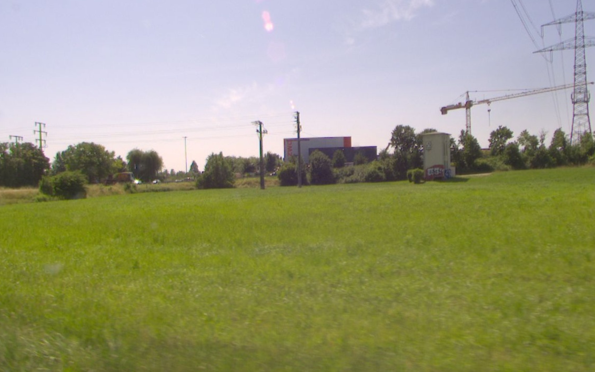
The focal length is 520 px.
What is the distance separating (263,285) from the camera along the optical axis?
32.5ft

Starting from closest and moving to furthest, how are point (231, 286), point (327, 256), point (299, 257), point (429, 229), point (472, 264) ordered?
point (231, 286) → point (472, 264) → point (327, 256) → point (299, 257) → point (429, 229)

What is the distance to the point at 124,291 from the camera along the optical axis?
9.29 m

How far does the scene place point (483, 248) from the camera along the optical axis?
14.4 meters

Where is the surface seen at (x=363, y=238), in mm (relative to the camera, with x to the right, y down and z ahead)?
(2232, 1676, 17195)

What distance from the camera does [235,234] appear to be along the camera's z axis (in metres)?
20.1

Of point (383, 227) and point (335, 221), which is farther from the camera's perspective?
point (335, 221)

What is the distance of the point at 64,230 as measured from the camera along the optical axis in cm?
2330

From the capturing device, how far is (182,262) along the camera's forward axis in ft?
41.9

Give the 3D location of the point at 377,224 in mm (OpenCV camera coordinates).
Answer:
(3392, 1581, 21787)

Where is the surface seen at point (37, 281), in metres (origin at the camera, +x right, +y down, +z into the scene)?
(-5.28, 1.86, 10.66)

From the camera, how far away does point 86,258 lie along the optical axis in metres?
14.2

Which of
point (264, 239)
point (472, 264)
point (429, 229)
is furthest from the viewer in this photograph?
point (429, 229)

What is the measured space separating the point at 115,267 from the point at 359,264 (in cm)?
603

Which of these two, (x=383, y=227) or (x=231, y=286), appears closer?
(x=231, y=286)

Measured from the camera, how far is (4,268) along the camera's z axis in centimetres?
1243

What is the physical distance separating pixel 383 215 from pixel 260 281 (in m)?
17.0

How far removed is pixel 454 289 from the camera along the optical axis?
9.36 metres

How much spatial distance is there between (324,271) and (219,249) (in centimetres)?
508

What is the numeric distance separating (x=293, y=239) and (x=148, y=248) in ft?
15.5

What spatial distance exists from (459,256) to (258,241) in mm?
6956

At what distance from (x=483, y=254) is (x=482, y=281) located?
334 cm
